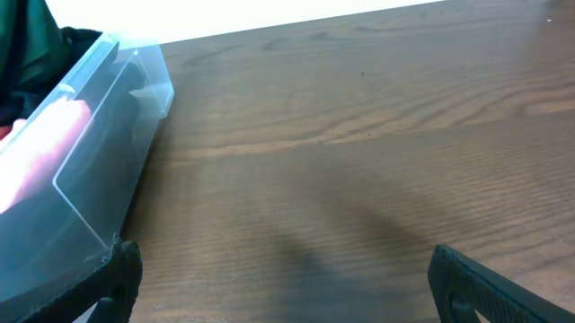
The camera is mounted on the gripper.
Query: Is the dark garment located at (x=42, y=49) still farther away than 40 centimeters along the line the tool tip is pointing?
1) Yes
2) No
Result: 2
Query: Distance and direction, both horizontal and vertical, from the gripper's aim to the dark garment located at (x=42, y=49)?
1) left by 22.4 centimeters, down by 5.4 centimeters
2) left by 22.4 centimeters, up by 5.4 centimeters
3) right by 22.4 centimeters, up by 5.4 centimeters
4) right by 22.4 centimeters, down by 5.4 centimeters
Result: 2
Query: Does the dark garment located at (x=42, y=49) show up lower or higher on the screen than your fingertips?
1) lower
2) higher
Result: 2
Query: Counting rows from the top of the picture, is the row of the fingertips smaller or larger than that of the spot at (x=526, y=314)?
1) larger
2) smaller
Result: 2
